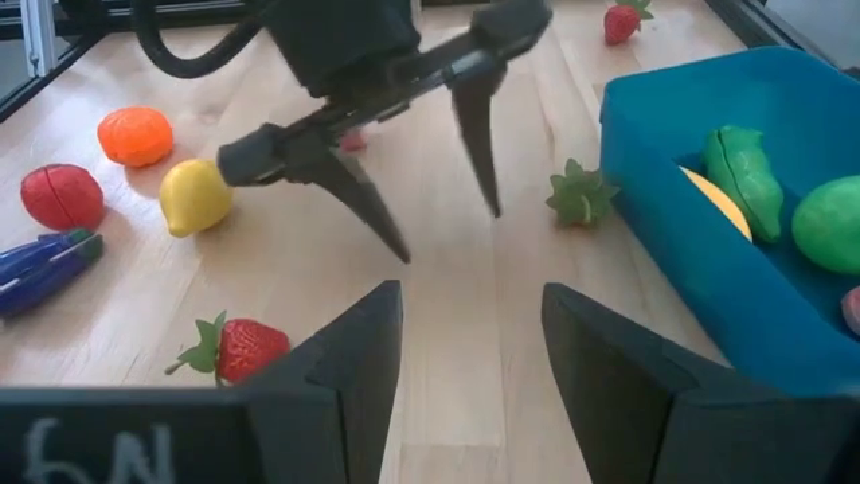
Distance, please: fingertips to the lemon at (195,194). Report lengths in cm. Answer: 23.9 cm
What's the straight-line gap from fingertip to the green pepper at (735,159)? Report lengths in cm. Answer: 23.7 cm
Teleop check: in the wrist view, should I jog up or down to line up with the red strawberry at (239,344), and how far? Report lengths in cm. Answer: down by 6.8 cm
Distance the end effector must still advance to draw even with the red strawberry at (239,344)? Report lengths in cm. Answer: 8.6 cm
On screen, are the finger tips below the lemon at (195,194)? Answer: yes
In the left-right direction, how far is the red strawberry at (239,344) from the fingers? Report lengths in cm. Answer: left by 10.4 cm
